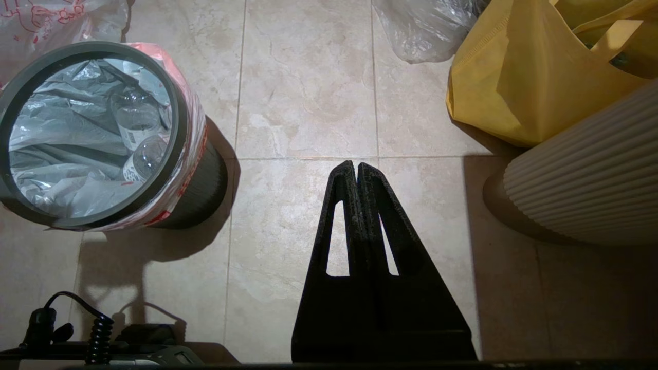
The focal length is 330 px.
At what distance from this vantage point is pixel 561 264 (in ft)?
2.105

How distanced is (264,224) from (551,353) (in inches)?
23.59

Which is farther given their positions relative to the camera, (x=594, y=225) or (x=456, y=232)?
(x=456, y=232)

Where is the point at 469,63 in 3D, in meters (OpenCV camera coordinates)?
(0.268, -0.234, 0.630)

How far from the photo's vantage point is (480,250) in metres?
0.653

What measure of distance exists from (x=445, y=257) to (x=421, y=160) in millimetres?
206

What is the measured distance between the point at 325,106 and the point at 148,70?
36.3 centimetres

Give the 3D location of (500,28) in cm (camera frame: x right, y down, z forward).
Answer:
(28.5, -26.1, 54.1)

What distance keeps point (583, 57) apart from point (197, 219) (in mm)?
663

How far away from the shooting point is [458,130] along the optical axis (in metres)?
0.708

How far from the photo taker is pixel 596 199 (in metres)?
0.422

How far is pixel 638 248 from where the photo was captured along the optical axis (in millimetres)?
645

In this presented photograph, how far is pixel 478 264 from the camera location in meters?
0.646

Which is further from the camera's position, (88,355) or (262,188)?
(262,188)

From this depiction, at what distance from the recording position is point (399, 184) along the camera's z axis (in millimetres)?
685

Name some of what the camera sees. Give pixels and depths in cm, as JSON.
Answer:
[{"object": "bin", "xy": [203, 195], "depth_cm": 59.8}]

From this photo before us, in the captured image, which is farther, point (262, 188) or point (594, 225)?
point (262, 188)

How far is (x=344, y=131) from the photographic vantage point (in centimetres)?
71.4
